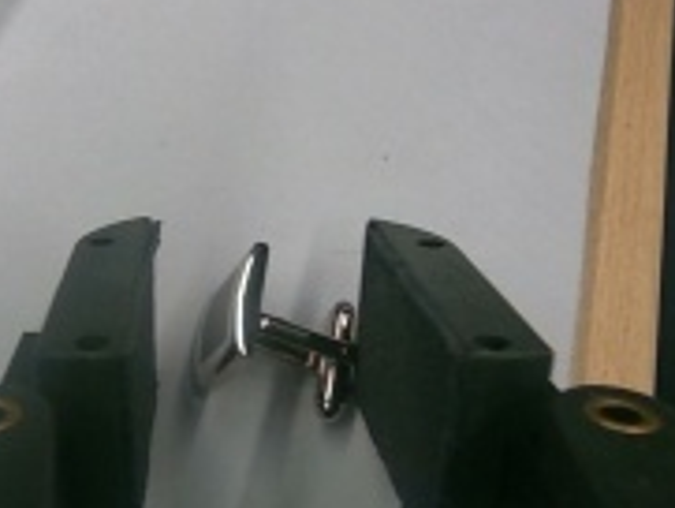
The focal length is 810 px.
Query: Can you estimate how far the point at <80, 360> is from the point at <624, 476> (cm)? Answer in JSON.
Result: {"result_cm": 4.6}
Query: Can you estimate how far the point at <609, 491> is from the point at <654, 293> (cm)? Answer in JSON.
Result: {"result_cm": 7.2}
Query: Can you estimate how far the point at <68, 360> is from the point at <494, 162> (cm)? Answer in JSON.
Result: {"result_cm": 8.5}
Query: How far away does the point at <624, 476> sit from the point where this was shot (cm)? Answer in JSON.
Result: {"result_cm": 6.6}
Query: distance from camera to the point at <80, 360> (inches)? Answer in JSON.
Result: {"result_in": 2.8}
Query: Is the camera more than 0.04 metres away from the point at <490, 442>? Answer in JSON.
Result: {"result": true}
